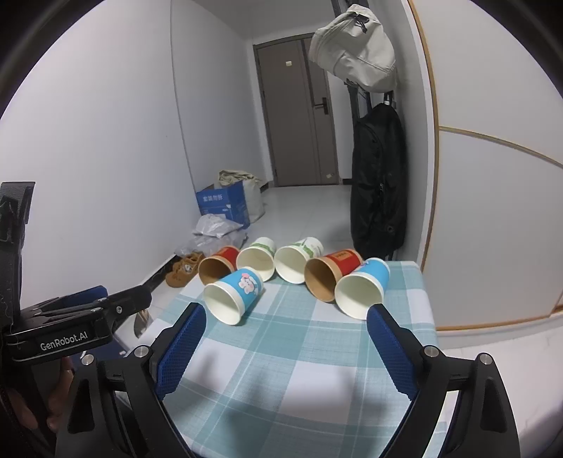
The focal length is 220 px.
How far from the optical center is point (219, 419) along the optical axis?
174 mm

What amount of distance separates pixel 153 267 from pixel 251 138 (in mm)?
1852

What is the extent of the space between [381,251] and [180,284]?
3.387 ft

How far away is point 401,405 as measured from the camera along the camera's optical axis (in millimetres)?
159

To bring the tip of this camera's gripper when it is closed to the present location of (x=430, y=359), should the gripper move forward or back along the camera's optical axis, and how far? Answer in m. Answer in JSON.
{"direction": "back", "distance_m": 0.072}

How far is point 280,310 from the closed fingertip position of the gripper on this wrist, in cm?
21.1

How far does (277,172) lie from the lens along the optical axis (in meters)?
2.780

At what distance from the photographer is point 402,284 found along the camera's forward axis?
330 mm

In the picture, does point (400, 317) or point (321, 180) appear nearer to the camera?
point (400, 317)

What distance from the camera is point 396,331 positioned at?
78mm

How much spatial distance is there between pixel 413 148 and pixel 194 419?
64.1 cm

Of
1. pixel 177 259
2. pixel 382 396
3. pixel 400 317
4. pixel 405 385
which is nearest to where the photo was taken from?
pixel 405 385

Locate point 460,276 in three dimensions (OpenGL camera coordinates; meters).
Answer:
(0.440, -0.078, -0.417)

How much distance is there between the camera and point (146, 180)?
1.064m

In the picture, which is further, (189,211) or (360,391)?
(189,211)

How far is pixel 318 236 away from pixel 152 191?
1133 mm

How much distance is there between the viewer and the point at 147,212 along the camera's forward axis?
1097 mm

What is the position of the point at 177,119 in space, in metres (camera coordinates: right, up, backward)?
(-0.778, 0.887, -1.207)

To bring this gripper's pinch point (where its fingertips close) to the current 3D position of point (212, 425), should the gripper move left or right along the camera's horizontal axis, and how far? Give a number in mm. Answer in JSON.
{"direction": "left", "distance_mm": 83}

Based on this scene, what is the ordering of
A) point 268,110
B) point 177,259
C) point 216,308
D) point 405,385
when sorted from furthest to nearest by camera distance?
point 268,110
point 177,259
point 216,308
point 405,385

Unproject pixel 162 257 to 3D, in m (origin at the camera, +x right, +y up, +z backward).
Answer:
(-0.791, -0.076, -1.212)

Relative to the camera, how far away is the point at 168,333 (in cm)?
7.6

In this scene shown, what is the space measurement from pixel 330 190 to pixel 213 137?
4.661 feet

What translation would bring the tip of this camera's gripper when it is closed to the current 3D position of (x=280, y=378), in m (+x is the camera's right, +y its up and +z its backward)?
(-0.009, -0.122, -0.094)

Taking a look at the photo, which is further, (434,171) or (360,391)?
(434,171)

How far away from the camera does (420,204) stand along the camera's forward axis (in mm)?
417

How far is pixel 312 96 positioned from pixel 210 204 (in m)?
1.827
